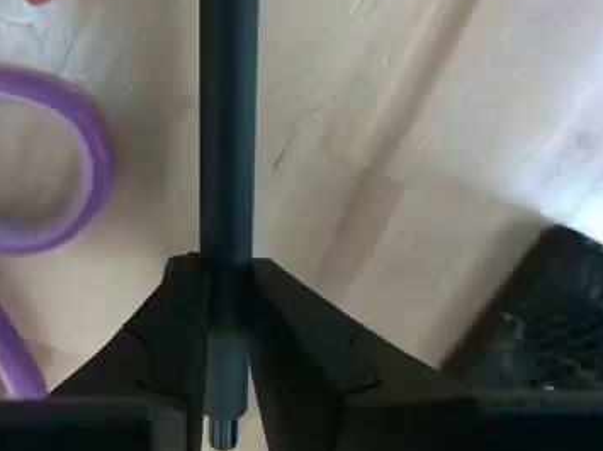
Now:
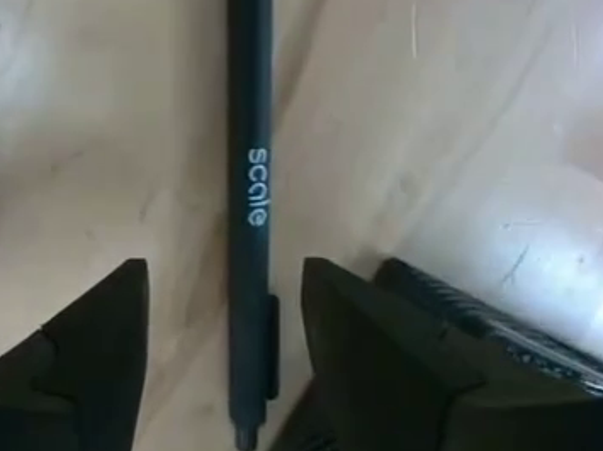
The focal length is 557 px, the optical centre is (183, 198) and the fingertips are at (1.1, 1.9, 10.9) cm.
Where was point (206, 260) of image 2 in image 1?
[343, 223]
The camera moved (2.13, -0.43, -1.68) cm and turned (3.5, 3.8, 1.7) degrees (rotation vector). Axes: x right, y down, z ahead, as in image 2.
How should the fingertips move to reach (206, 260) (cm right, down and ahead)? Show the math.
In image 1: (343, 223)
Lens distortion: small
With the camera's turn undone = (343, 223) rotated by (-3.5, -3.8, -1.7) degrees = (305, 252)
Shift in x = 305 - 206 = 99 px
Pixels from centre = 305 - 183 = 122 px
Depth = (focal length · move right - pixels from centre · move ahead) / shift = (557 · 2.13 - 122 · (-1.68)) / 99 = (1186.41 - (-204.96)) / 99 = 1391.37 / 99 = 14.1 cm
Right of the camera = (x - centre x) · depth / focal length = (206 - 183) · 14.1 / 557 = 0.6 cm
Down from the camera = (y - centre y) · depth / focal length = (260 - 198) · 14.1 / 557 = 1.6 cm
Offset = (right, down, depth) - fingertips = (0.6, 1.6, 14.1) - (1.1, 1.9, 10.9) = (-0.5, -0.3, 3.2) cm
Between the fingers? no
